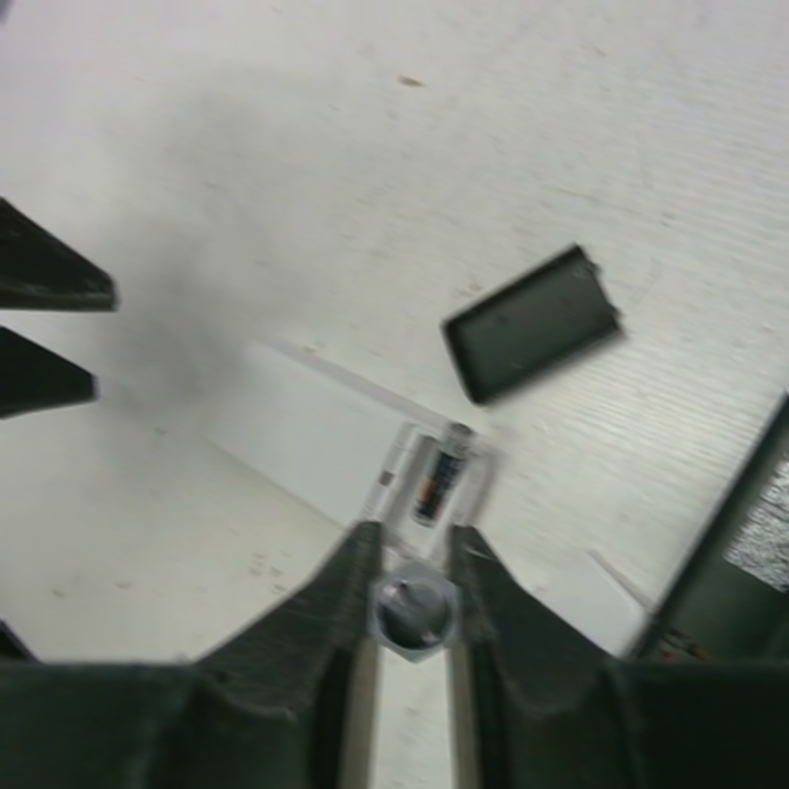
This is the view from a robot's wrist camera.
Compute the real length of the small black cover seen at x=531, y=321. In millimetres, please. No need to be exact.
62
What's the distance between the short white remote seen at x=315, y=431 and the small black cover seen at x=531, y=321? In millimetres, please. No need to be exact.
98
